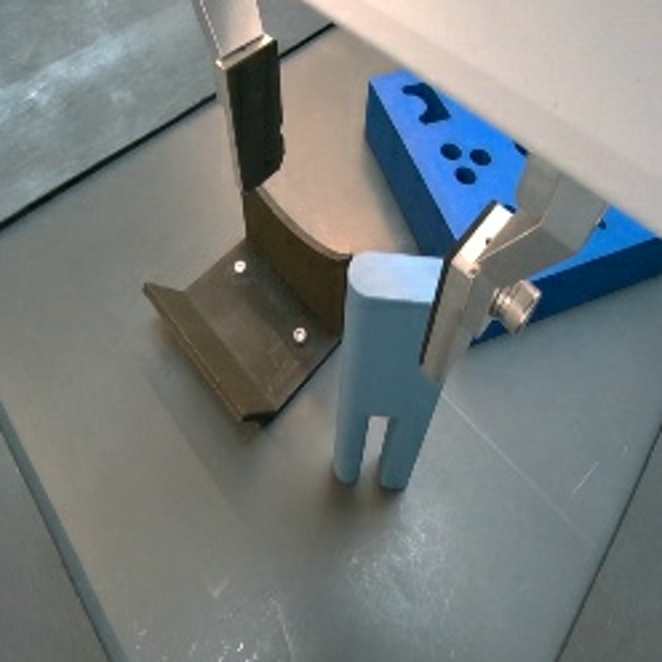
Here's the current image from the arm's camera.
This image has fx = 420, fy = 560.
Could you tell me how far apart the surface at [76, 420] and the surface at [556, 564] really are (meters)? Reply in plain English.
=> I get 0.343 meters.
How far does the surface at [204, 537] lie from the point of view of this shot (meters)? Reply in plain English.
=> About 0.270 meters from the camera.
Please report the distance between the lens and the surface at [238, 575]. [meters] Reply in plain English.
=> The depth is 0.261 meters.
Estimate the true distance between the surface at [238, 575] and the surface at [193, 326]. [meters] Reply in plain English.
=> Just about 0.137 meters.
depth from camera for the surface at [409, 423]
[meters] Reply in plain English.
=> It's 0.232 meters away.
what depth is the surface at [76, 420] at
[meters] Reply in plain English.
=> Somewhere near 0.301 meters.
